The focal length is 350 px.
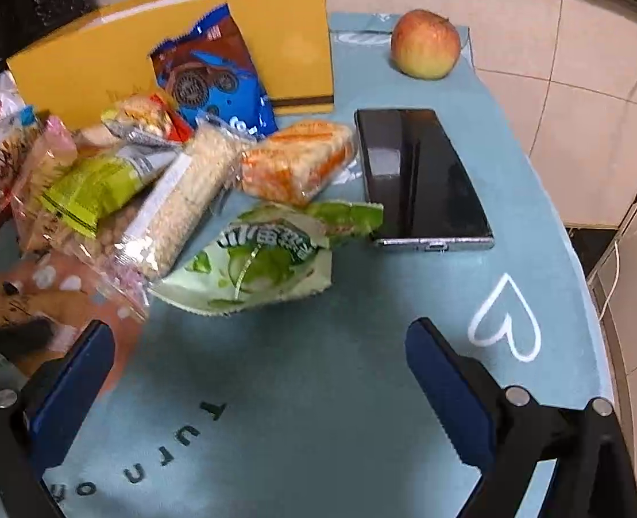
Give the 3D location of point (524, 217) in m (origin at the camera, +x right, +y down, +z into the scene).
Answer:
(0.138, -0.024, 0.206)

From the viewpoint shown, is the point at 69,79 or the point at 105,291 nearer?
the point at 105,291

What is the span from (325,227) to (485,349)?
10.1 centimetres

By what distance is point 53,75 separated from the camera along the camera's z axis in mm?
233

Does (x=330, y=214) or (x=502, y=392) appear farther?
(x=330, y=214)

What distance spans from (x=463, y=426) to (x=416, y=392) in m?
0.075

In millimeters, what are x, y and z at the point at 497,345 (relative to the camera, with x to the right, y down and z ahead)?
(90, 44, 156)

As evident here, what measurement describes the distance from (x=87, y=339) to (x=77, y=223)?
0.461 ft

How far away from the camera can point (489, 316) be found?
0.547 feet

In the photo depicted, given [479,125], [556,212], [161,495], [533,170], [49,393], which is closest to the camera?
[49,393]

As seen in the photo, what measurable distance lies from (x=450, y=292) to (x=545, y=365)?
0.067m

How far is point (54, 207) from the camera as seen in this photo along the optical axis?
19.2cm

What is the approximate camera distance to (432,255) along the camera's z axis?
0.634ft

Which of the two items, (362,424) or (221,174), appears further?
(221,174)

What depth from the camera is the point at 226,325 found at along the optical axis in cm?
17.4

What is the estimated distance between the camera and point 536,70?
526 millimetres

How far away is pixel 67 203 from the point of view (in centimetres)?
19.0

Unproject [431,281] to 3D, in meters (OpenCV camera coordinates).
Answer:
(0.061, 0.013, 0.183)

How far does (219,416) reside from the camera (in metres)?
0.143

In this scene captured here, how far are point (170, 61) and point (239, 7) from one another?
6.9cm

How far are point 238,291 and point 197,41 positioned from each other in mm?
170

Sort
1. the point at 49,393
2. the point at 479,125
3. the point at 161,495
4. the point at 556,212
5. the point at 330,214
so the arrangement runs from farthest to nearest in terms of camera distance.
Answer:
the point at 479,125, the point at 556,212, the point at 330,214, the point at 161,495, the point at 49,393

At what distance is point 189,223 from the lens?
19.2cm
